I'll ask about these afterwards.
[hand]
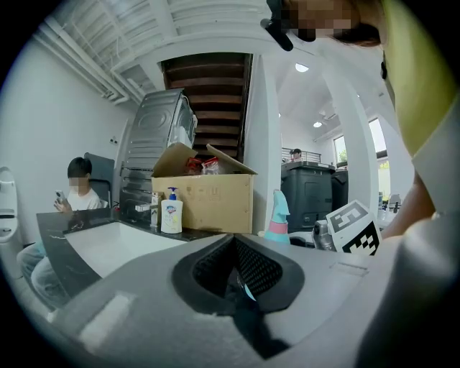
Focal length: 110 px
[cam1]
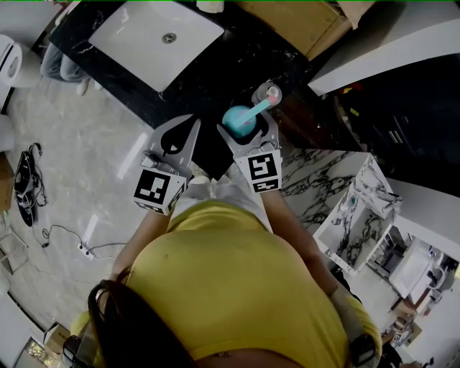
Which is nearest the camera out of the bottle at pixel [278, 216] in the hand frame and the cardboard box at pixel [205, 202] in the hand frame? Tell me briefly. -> That's the bottle.
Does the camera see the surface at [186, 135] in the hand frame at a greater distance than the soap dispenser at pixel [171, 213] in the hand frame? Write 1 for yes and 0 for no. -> 1
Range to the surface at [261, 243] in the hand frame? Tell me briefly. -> Somewhere near 8 cm.
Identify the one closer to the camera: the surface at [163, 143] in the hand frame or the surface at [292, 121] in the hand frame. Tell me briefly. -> Looks like the surface at [163, 143] in the hand frame.
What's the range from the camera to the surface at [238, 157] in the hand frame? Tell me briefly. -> Close to 219 cm.
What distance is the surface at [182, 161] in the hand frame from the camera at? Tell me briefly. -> That's 73 cm.
